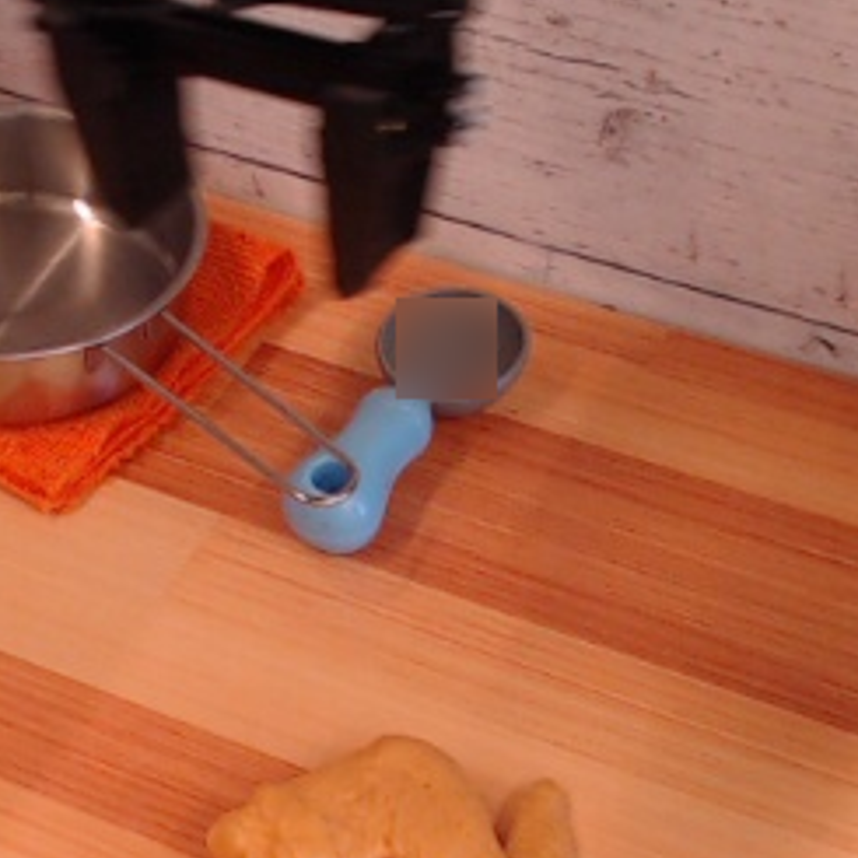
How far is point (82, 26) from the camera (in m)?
0.432
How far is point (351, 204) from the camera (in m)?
0.421
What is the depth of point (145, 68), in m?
0.456
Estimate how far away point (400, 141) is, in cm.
41.4
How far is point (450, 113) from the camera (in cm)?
40.7
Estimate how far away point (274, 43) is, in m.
0.422
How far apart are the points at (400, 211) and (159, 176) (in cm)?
5.9
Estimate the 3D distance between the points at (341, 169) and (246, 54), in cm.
3.2
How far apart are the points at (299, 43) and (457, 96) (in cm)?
3.6
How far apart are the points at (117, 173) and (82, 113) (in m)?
0.016
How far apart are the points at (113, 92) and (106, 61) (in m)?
0.008
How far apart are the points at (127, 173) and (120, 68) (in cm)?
2.5
